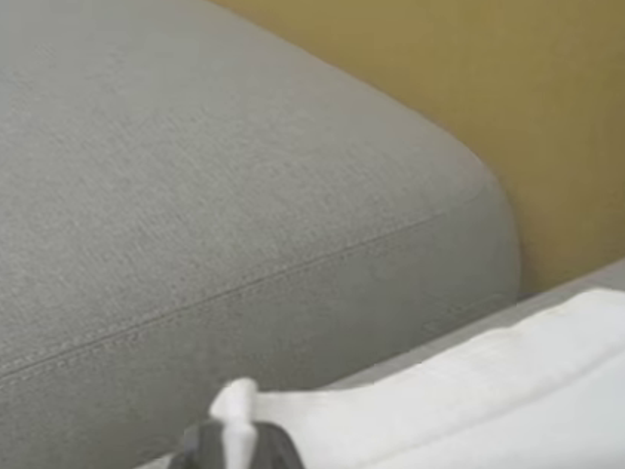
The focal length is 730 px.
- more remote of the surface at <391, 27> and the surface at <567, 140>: The surface at <391, 27>
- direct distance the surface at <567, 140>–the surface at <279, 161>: 21.7 cm
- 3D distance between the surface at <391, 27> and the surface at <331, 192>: 25.2 cm
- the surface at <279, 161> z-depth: 48.8 cm
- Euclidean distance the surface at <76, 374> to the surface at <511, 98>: 39.1 cm
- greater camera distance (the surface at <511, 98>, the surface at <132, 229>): The surface at <511, 98>
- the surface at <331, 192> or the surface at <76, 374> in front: The surface at <76, 374>
